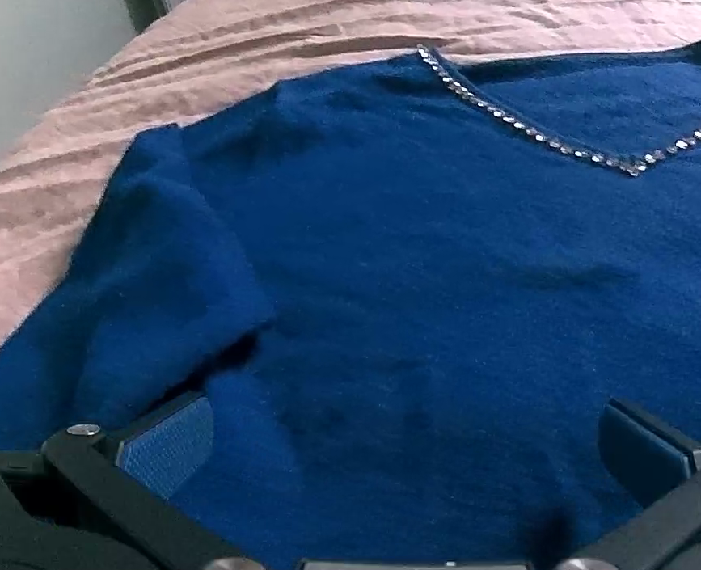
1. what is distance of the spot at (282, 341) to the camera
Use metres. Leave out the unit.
0.216
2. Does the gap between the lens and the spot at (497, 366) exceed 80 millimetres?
Yes.
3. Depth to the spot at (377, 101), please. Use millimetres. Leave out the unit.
329
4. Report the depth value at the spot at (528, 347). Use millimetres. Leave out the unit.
193
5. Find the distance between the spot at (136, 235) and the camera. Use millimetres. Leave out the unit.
250
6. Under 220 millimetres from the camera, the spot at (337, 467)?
Yes.
